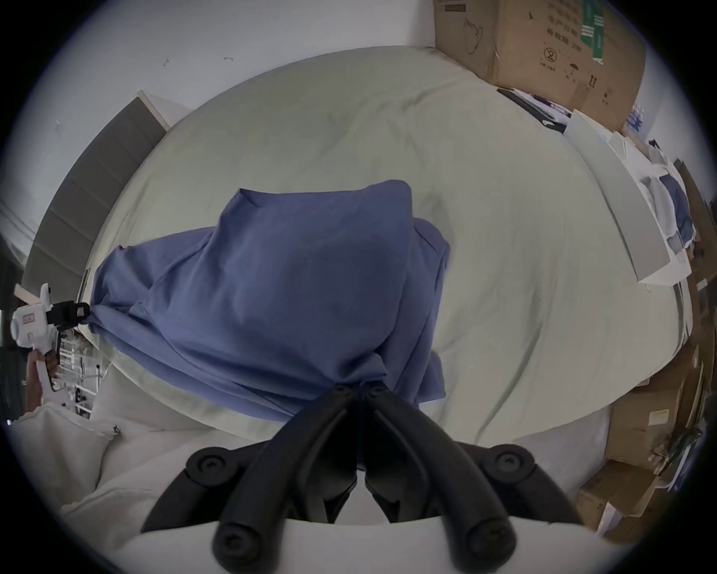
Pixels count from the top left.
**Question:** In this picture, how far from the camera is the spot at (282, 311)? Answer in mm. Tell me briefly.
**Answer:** The estimated depth of the spot at (282, 311) from the camera is 116 millimetres.

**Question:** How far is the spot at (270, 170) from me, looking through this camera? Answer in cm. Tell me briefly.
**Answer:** In camera coordinates, the spot at (270, 170) has a depth of 20.8 centimetres.

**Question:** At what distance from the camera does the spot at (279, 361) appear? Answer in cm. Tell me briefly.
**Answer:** The distance between the lens and the spot at (279, 361) is 11.3 centimetres.

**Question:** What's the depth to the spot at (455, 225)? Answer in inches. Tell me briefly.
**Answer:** In this image, the depth of the spot at (455, 225) is roughly 6.0 inches.

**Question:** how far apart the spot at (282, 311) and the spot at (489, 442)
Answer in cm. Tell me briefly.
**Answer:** Measured point to point, the spot at (282, 311) and the spot at (489, 442) are 15.8 centimetres apart.

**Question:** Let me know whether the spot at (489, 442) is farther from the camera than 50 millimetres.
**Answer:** yes

